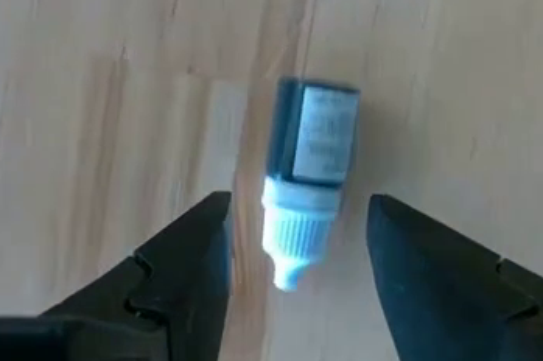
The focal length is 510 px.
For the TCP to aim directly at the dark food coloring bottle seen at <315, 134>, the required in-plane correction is 0.1 cm to the right and 1.8 cm up.
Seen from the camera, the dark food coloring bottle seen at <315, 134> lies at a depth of 10.8 cm.
